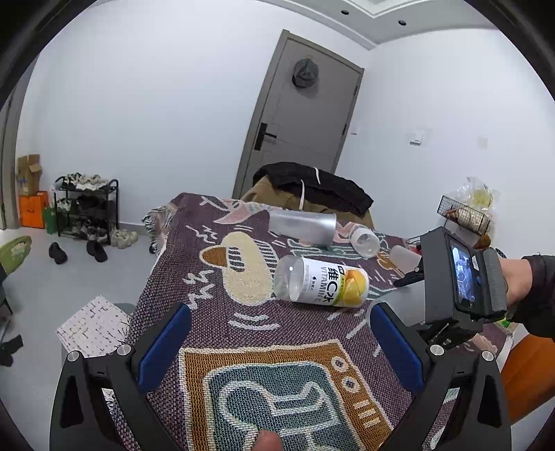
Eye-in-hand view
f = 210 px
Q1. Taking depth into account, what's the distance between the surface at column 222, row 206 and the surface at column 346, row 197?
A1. 53.5 cm

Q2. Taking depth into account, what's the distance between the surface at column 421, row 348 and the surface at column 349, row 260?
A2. 43.3 cm

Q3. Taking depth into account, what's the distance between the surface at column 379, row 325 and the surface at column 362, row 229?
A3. 48.6 cm

